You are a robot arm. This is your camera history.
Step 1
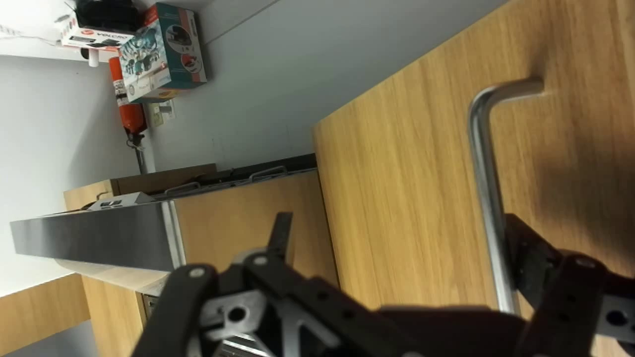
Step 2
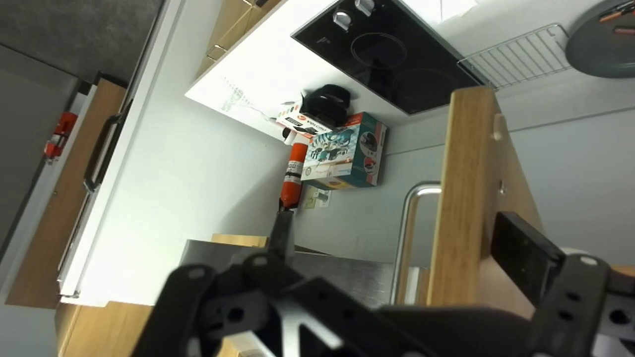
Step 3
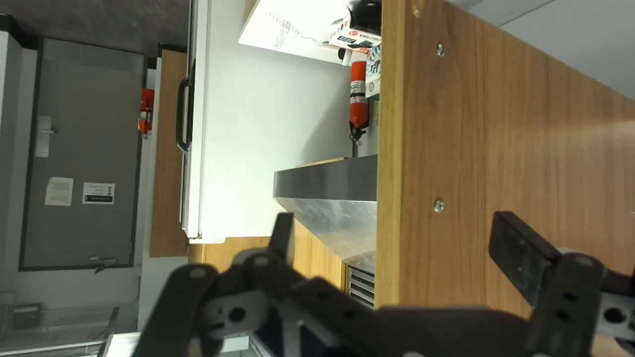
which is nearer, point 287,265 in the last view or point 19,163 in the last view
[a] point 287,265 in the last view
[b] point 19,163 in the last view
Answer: a
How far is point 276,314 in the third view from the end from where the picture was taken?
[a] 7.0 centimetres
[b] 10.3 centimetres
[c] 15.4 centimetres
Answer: b
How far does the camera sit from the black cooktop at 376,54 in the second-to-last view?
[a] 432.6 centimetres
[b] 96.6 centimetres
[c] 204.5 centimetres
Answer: b
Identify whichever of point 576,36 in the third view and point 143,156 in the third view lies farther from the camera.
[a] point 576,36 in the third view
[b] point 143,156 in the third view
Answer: b
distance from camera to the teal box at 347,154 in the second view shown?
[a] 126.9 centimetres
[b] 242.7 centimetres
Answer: a
